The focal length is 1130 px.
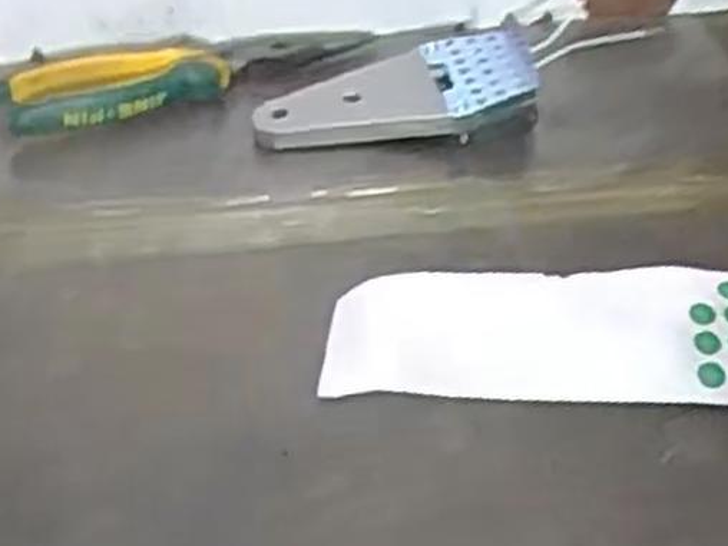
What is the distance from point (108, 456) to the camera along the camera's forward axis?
15.60 inches

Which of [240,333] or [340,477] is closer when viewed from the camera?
[340,477]

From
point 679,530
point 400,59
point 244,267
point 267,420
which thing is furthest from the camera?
point 400,59

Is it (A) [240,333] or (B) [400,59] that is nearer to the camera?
(A) [240,333]

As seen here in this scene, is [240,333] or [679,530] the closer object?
[679,530]

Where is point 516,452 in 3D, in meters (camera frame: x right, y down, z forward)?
(0.053, 0.061, 0.386)

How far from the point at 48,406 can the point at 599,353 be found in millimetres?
202

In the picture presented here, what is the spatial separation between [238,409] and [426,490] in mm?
77

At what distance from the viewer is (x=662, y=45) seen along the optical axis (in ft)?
2.194

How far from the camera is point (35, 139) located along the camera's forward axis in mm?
572

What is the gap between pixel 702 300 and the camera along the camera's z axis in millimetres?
425

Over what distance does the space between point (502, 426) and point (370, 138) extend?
0.197m

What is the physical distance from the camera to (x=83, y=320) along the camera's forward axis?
456mm

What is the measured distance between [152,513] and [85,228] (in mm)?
173

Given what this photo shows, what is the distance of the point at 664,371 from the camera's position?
0.408 m

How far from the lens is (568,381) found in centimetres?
40.9

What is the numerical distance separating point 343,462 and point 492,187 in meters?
0.182

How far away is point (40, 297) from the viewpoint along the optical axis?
469 mm

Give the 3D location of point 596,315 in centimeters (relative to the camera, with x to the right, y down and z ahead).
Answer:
(8.9, 1.6, 42.6)

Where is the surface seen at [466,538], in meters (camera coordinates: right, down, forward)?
(0.033, 0.084, 0.360)

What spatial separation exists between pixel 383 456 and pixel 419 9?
12.43 inches

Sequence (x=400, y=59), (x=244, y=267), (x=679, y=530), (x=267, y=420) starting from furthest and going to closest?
(x=400, y=59)
(x=244, y=267)
(x=267, y=420)
(x=679, y=530)

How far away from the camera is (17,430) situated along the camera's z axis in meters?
0.406
